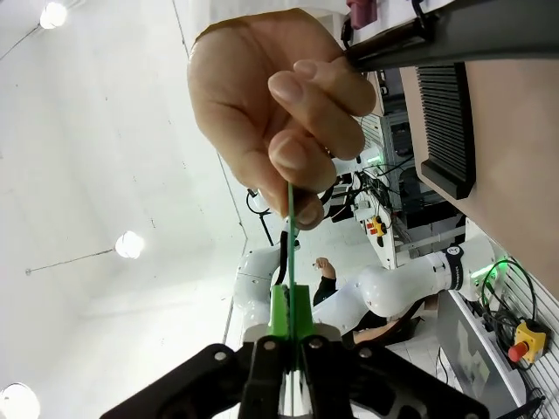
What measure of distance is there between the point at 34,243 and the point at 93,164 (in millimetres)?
1772

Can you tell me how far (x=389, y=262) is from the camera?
2.138 m

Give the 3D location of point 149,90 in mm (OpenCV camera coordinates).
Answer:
(-2061, -1977, 4380)

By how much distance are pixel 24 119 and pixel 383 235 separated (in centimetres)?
534.3

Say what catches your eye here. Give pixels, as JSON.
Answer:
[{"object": "PCB", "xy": [291, 229]}]

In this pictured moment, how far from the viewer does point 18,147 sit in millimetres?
3534

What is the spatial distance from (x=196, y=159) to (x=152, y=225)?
5.003 feet

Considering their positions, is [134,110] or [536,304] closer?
[536,304]

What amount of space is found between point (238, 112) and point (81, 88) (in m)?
5.609

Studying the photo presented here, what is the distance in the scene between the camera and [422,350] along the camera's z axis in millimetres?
2608

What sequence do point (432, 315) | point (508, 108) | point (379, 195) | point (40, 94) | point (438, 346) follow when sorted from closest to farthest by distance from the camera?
point (508, 108)
point (379, 195)
point (438, 346)
point (432, 315)
point (40, 94)

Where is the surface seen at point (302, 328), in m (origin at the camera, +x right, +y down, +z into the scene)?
(0.009, 0.045, 0.119)

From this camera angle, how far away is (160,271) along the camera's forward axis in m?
5.358

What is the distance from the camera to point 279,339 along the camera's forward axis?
0.360 feet

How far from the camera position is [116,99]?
436.9 centimetres

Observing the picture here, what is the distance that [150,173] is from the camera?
4.983 meters

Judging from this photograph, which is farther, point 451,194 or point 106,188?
point 106,188

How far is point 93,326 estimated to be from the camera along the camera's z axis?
13.745 feet
